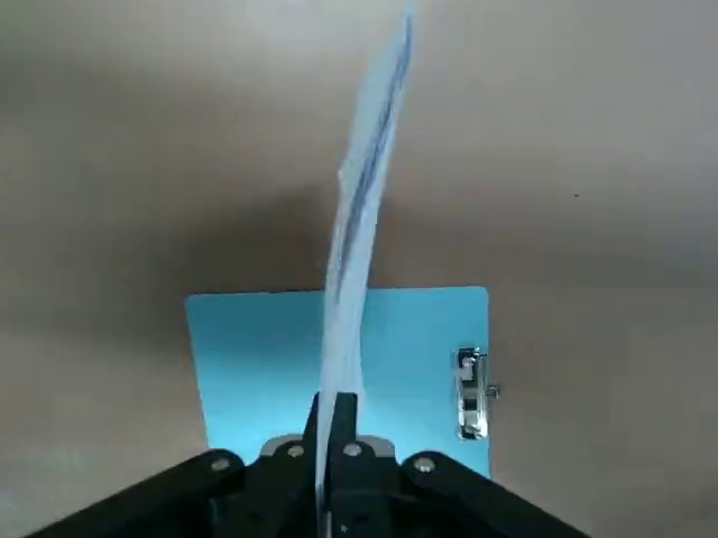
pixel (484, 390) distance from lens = 43.3 cm
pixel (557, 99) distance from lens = 36.5 cm
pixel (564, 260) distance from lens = 39.5 cm
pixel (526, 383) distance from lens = 42.7 cm
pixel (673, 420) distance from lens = 41.5 cm
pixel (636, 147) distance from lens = 36.5 cm
